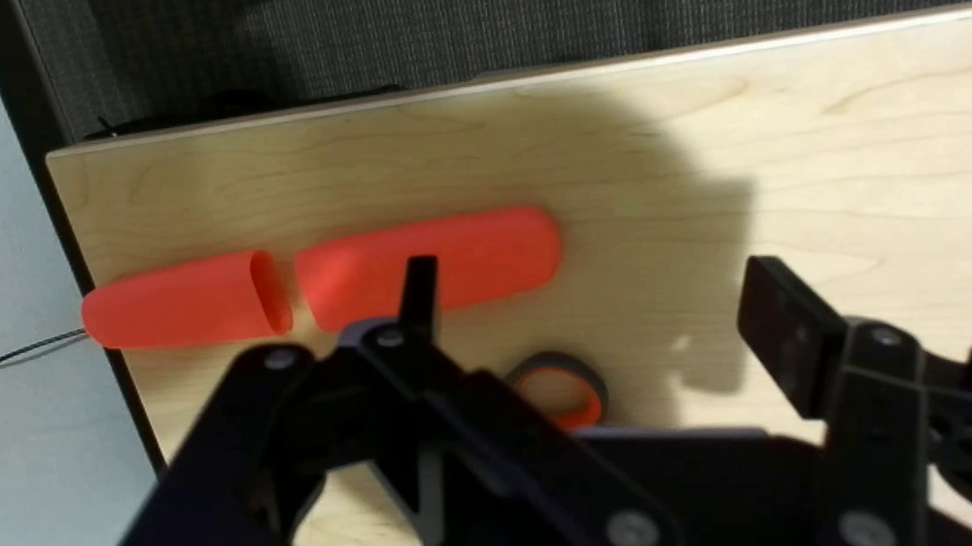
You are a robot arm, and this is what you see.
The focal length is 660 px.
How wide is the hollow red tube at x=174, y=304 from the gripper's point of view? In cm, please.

3.9 cm

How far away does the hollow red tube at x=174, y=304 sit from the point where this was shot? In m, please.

0.309 m

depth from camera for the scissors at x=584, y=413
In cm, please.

30.3 cm

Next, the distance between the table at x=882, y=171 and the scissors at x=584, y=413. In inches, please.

6.2 in

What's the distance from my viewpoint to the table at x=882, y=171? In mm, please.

246 mm

